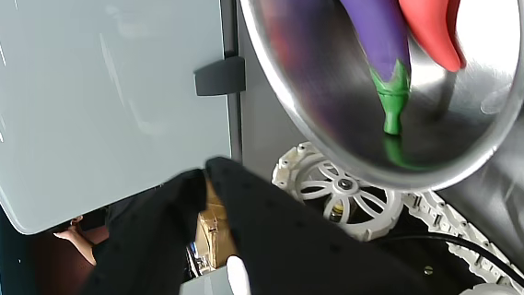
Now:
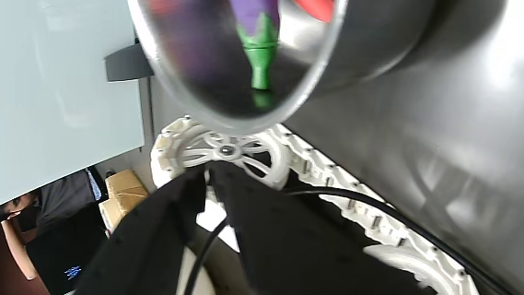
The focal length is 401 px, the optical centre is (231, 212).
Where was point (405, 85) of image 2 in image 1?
[518, 139]
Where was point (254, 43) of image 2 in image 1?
[389, 90]
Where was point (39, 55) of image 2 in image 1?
[124, 67]
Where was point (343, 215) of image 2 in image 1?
[449, 250]
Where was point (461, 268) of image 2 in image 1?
out of view
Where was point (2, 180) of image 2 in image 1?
[82, 192]
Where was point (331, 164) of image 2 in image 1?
[442, 202]
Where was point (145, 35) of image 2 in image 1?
[271, 66]
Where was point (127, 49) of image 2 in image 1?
[218, 64]
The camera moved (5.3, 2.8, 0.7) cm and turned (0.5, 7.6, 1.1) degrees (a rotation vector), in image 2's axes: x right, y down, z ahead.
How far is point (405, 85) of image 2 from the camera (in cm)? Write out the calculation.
Same point in image 1: (518, 139)
Lens distortion: too large to triangulate
Depth by eye ≈ 21.3 cm
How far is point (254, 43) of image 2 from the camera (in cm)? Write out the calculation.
Same point in image 1: (389, 90)
Lens distortion: too large to triangulate
Depth by eye ≈ 22.8 cm
